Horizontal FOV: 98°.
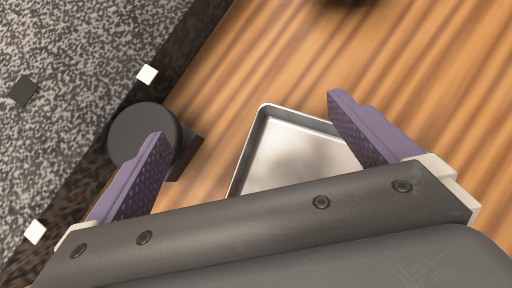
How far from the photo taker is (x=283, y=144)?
22.9 centimetres

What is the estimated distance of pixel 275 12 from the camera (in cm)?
25.9

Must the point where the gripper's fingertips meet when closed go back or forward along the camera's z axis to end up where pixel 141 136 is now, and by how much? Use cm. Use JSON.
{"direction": "forward", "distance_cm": 4.2}

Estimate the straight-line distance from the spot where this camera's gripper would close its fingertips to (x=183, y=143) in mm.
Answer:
95

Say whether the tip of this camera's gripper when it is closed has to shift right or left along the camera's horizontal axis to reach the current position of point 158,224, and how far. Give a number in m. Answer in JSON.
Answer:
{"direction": "left", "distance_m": 0.022}

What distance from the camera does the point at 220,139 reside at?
0.793ft

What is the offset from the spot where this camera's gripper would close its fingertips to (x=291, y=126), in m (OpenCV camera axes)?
(0.044, -0.004, 0.079)

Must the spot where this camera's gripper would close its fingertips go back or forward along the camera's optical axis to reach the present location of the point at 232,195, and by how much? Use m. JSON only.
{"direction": "forward", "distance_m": 0.060}

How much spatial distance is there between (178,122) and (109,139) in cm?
6.3

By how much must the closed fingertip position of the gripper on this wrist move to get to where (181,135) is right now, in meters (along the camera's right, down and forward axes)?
(-0.059, 0.006, 0.045)

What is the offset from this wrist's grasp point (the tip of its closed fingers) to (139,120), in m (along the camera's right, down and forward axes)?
(-0.096, -0.007, 0.045)

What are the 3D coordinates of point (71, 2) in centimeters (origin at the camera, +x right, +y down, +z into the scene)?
(-19.5, -15.0, 23.5)

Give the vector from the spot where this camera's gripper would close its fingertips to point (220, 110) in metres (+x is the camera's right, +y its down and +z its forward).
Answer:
(-0.032, -0.023, 0.096)

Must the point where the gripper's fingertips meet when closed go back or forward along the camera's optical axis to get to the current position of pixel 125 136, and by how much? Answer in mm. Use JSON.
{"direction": "forward", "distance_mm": 44}

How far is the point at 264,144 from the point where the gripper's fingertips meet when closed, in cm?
8.3

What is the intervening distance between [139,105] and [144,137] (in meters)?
0.03

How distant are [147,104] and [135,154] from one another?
45 millimetres

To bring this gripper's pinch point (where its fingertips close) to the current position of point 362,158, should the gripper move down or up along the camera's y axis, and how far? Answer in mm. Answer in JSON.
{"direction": "down", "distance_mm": 21}

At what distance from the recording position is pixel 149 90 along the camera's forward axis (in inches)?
8.99

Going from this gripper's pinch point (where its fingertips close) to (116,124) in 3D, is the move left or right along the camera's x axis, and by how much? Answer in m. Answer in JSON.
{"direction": "left", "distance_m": 0.117}
